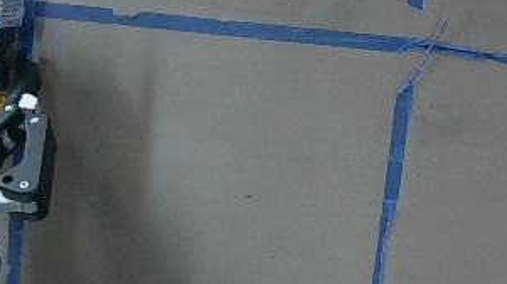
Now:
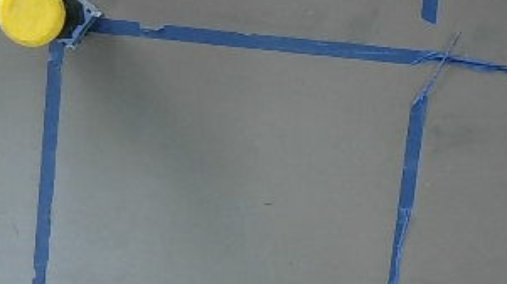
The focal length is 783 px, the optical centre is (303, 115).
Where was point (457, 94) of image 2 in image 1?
[444, 83]
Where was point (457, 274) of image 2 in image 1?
[444, 268]
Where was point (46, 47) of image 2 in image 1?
[13, 36]
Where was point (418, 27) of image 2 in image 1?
[404, 13]
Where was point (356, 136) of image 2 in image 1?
[339, 127]
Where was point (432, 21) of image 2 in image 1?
[418, 6]
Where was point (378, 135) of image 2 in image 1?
[362, 125]
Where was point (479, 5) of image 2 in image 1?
out of view
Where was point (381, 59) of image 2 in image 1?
[365, 47]
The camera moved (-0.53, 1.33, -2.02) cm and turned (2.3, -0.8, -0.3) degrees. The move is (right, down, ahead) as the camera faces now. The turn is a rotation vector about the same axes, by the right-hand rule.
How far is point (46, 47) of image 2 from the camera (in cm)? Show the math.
In image 1: (13, 36)
Lens distortion: small
Corrected for the turn = (13, 36) rotated by (-2.3, 0.8, 0.3) degrees = (27, 66)
Parallax in x = 27 - 46 = -19 px
Pixels from centre = 27 - 303 = -276 px
Depth = (focal length · move right - pixels from centre · move ahead) / parallax = (783 · (-0.53) - (-276) · (-2.02)) / (-19) = (-414.99 - 557.52) / (-19) = -972.51 / (-19) = 51.2 cm
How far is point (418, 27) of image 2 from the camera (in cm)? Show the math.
In image 1: (404, 13)
Lens distortion: small
Corrected for the turn = (404, 13) rotated by (-2.3, 0.8, 0.3) degrees = (415, 45)
Parallax in y = 45 - 27 = 18 px
Pixels from centre = 45 - 115 = -70 px
Depth = (focal length · move down - pixels from centre · move ahead) / parallax = (783 · 1.33 - (-70) · (-2.02)) / 18 = (1041.39 - 141.4) / 18 = 899.99 / 18 = 50.0 cm
